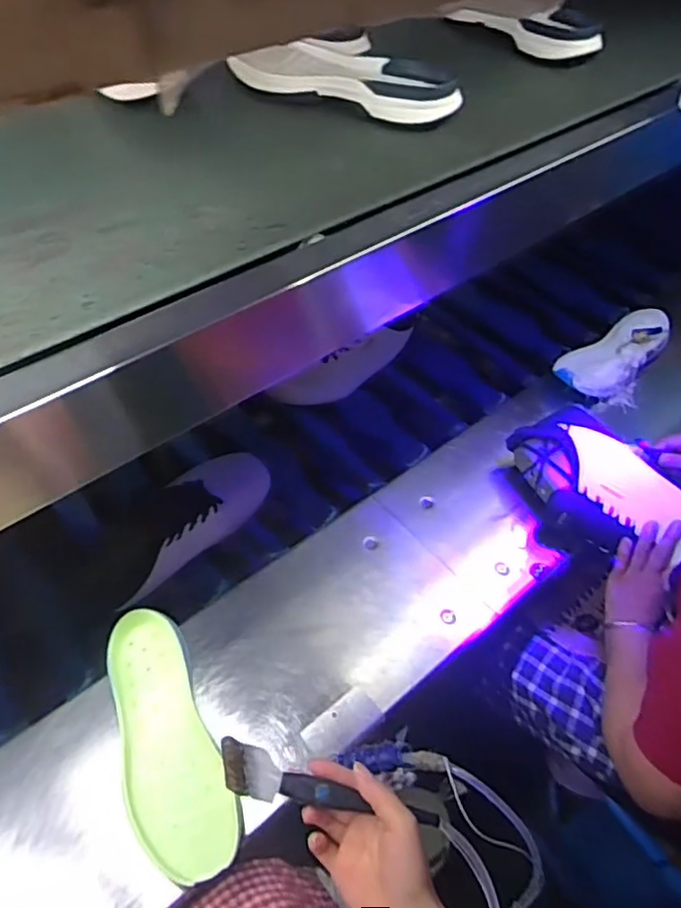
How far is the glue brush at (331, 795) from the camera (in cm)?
48.2
